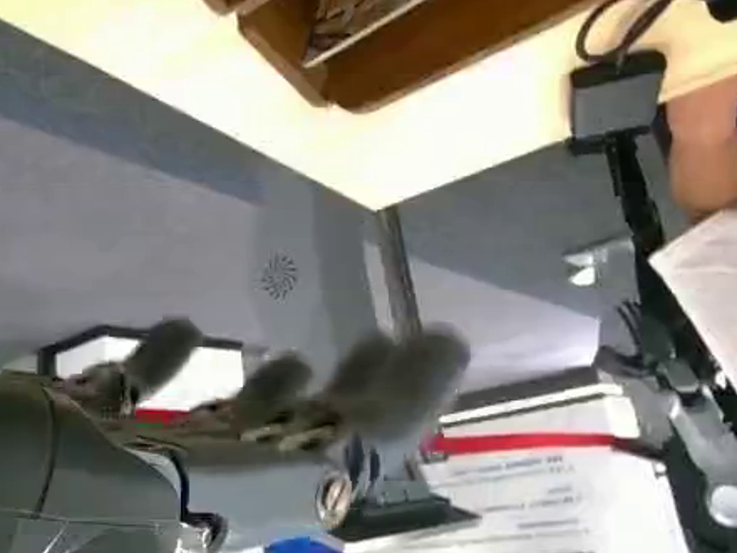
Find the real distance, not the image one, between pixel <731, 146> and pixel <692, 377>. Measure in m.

1.06 m

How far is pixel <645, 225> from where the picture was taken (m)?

2.11 m

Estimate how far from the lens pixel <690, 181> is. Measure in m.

0.88 m

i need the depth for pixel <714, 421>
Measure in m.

1.70 m

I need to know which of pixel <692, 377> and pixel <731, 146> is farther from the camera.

pixel <692, 377>

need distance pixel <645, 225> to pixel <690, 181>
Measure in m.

1.30 m

